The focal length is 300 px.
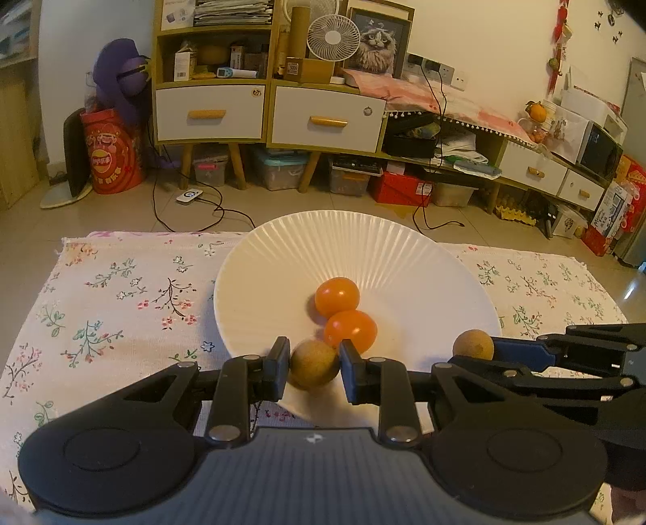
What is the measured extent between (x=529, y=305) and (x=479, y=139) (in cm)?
107.5

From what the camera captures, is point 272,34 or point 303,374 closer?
point 303,374

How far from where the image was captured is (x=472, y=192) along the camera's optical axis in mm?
1151

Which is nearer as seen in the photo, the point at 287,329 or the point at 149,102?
the point at 287,329

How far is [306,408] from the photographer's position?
0.137 m

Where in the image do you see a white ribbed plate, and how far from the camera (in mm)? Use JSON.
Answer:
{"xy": [283, 259], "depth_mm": 239}

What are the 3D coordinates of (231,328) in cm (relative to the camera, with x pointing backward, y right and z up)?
(-16.7, -4.8, -3.0)

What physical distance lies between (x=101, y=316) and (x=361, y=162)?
0.997 m

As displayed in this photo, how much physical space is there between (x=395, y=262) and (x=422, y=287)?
0.035 m

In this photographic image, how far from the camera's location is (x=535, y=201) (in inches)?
48.04

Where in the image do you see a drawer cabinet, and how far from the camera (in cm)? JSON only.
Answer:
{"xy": [267, 113], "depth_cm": 83.9}

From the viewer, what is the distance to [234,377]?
9.1 centimetres

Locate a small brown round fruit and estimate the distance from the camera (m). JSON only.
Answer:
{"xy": [314, 364], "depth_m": 0.139}

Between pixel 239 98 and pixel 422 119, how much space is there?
0.603 meters

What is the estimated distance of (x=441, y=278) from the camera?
24.7cm

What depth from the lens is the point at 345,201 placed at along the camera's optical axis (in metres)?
1.077

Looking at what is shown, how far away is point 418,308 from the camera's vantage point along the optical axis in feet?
0.781

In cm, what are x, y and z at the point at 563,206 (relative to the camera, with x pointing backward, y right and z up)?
(-114.5, 131.3, 36.6)

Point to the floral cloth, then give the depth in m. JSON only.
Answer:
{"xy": [121, 291], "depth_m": 0.218}

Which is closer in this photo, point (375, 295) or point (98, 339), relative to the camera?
point (98, 339)

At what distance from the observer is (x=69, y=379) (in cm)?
14.9
